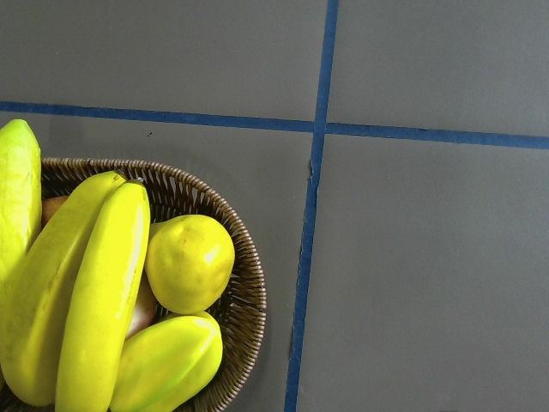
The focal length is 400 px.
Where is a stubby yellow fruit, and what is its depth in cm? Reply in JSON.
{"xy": [190, 262], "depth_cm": 28.1}
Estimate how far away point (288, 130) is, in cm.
35.7
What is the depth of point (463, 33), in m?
0.338
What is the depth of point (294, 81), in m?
0.358
